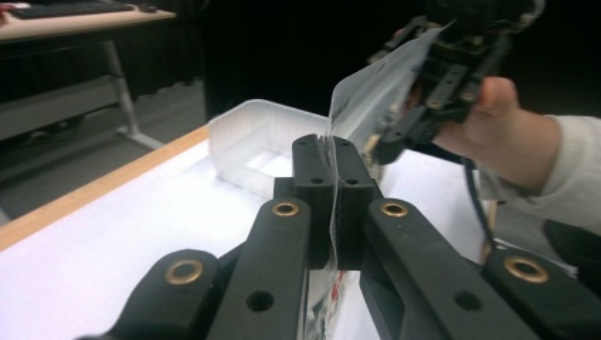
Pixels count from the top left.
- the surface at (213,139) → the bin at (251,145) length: 0.075 m
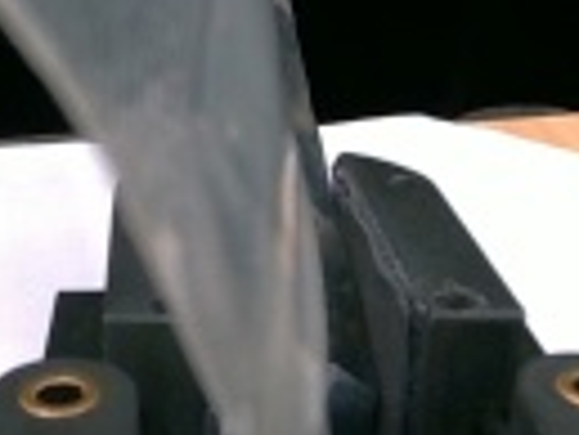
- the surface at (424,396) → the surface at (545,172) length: 0.531 m
